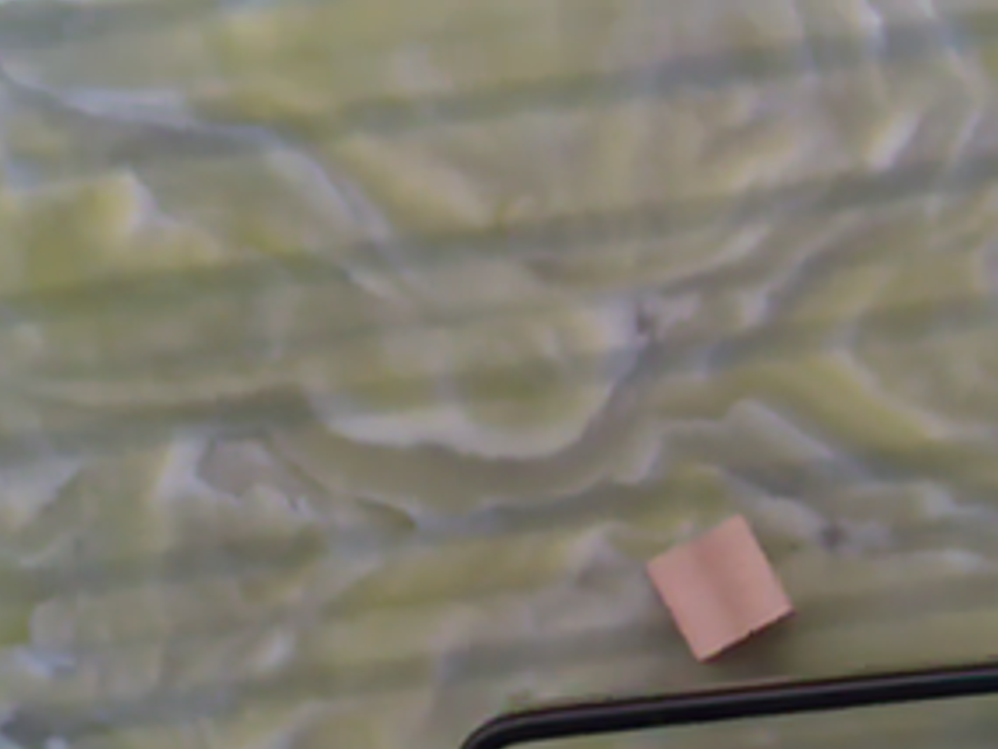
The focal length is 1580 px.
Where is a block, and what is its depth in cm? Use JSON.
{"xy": [716, 579], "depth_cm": 42.1}
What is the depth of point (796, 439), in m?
0.45
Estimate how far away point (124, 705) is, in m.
0.45
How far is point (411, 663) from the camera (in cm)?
45.2
